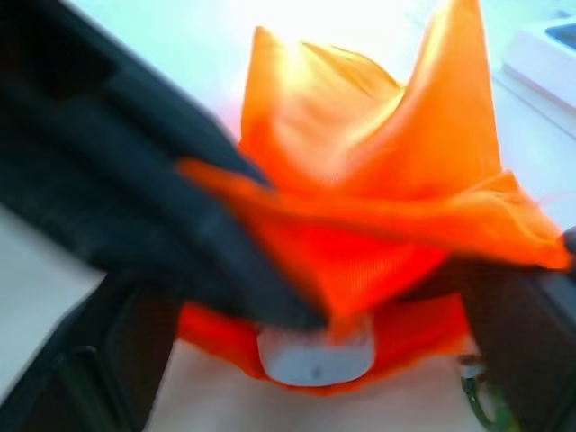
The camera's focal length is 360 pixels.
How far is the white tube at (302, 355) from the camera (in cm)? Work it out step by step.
Physical span ≈ 2.9 cm
Edge pixels: (260, 360), (375, 349)
Span in pixels = √((375 - 260)² + (360 - 349)²) = 116 px
Distance = focal length · physical span / span in pixels = 360 · 2.9 / 116 = 9.0 cm
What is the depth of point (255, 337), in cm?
9.5
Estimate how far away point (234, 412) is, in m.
0.094
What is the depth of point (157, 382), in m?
0.072
